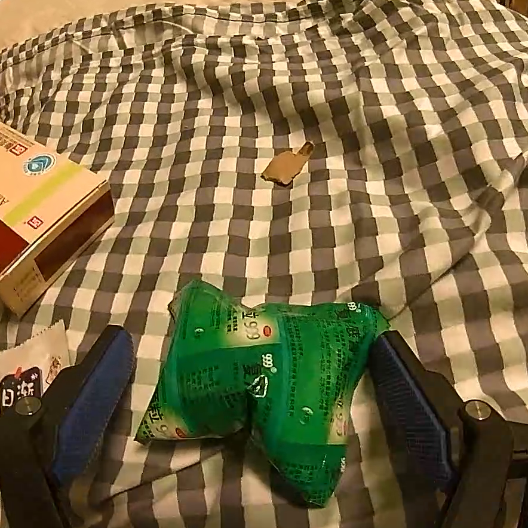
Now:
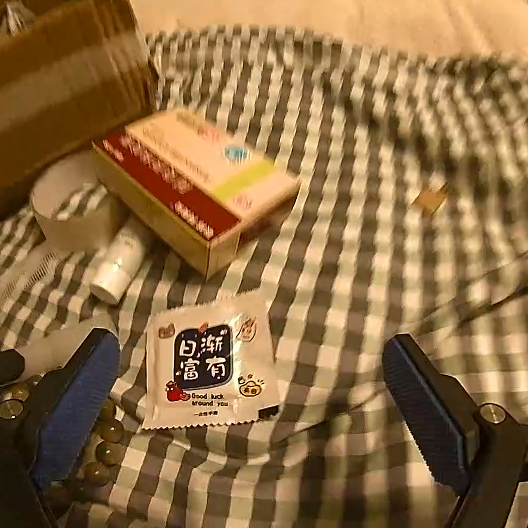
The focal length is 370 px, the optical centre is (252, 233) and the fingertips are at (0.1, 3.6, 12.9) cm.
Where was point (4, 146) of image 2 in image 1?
out of view
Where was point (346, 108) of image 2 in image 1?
[188, 78]
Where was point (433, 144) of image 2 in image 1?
[287, 95]
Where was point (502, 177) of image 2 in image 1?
[380, 118]
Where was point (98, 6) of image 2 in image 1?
out of view
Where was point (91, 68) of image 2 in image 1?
out of view
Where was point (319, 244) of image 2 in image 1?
[140, 252]
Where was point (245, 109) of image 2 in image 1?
[80, 105]
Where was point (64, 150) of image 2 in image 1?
out of view
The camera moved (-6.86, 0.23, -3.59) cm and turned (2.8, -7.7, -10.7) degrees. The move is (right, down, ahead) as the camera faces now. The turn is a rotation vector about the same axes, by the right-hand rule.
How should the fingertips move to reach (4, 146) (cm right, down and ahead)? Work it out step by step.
In image 1: out of view, so can't triangulate
Estimated depth ≈ 22.4 cm
Right of the camera ≈ -18.4 cm
Down from the camera ≈ -6.5 cm
From the fingertips = (right, down, depth) - fingertips = (-18.4, -6.5, 22.4) - (0.1, 3.6, 12.9) = (-18.5, -10.1, 9.5) cm
Would closing now pinch that exact spot? no
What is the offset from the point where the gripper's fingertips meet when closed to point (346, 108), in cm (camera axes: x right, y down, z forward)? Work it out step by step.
In image 1: (188, 78)
Lens distortion: too large to triangulate
Estimated depth ≈ 28.2 cm
Right of the camera ≈ 7.7 cm
Down from the camera ≈ -10.2 cm
From the fingertips = (right, down, depth) - fingertips = (7.7, -10.2, 28.2) - (0.1, 3.6, 12.9) = (7.6, -13.8, 15.3) cm
Would closing now pinch that exact spot? no
